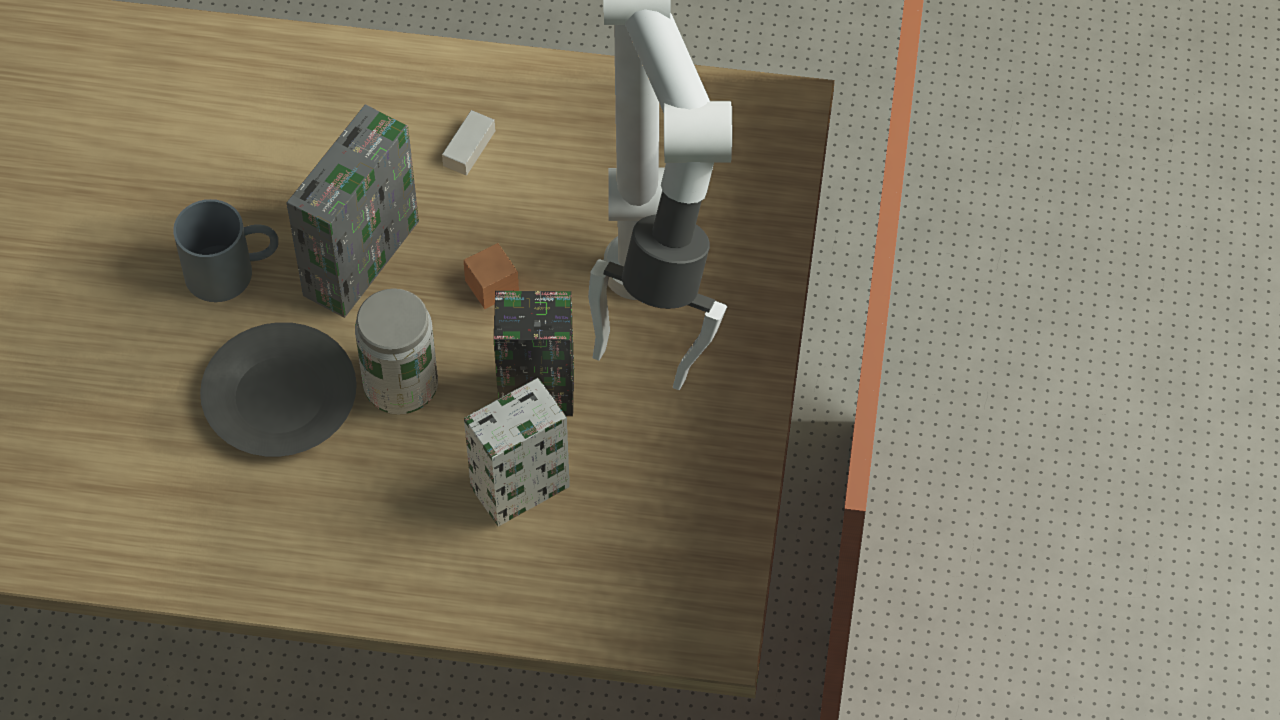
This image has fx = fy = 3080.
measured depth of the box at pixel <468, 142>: 12.0 feet.
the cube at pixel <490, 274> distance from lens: 11.6 feet.
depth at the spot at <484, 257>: 11.6 feet.
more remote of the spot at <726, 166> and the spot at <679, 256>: The spot at <726, 166>.
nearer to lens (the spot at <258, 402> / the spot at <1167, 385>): The spot at <258, 402>.
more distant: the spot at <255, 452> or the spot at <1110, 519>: The spot at <1110, 519>.
